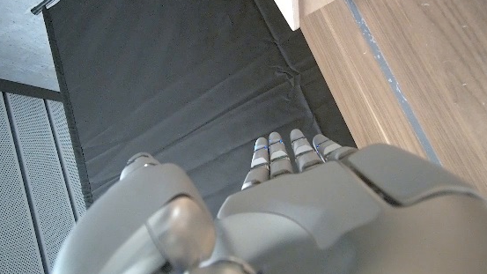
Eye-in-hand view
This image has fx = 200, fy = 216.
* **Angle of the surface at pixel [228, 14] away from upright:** 1 degree
